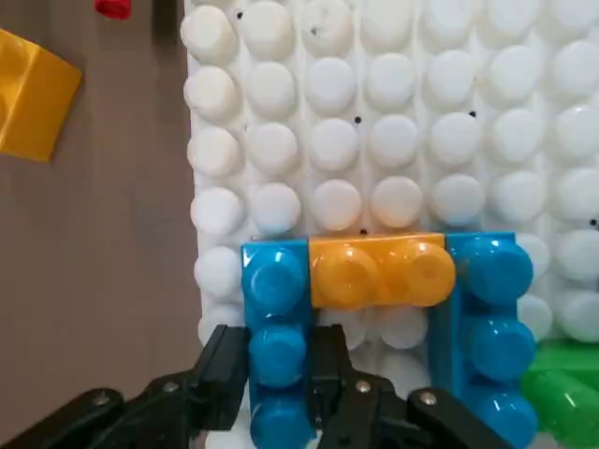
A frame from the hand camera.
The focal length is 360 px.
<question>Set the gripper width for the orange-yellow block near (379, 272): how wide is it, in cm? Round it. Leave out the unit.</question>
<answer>3</answer>
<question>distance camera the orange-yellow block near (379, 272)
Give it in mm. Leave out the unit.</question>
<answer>154</answer>
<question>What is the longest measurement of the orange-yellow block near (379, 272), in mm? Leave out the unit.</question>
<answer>60</answer>
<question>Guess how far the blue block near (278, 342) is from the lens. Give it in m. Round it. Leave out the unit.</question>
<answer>0.13</answer>
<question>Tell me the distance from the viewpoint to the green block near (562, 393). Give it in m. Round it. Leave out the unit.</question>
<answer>0.15</answer>
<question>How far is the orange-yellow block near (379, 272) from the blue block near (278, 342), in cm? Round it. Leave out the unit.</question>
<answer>5</answer>
